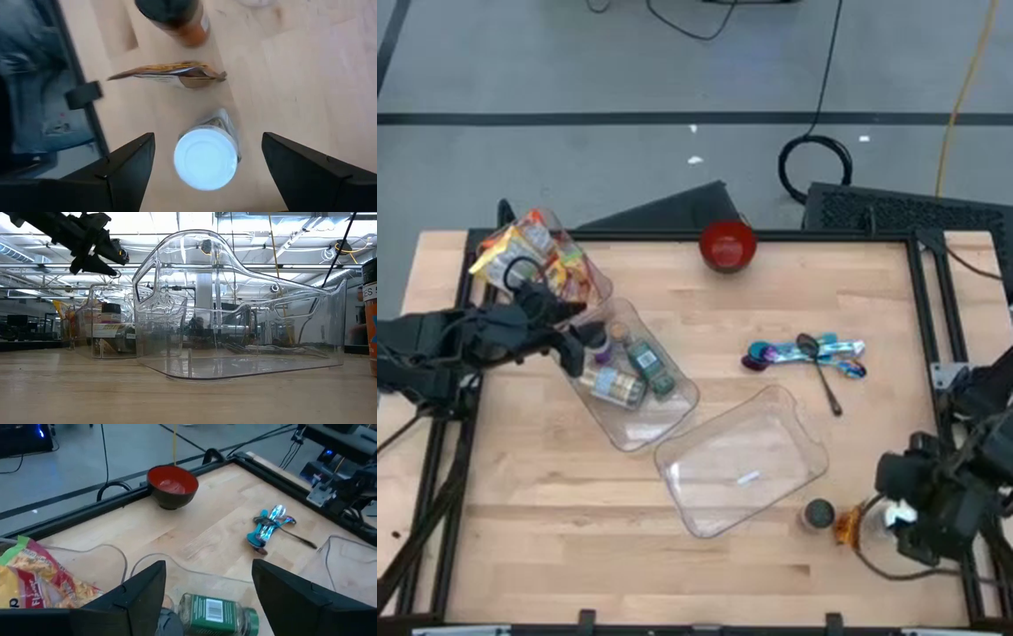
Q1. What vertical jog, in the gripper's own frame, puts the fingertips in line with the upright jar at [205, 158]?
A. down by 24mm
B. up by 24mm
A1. A.

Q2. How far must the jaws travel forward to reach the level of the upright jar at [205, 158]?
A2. 14mm

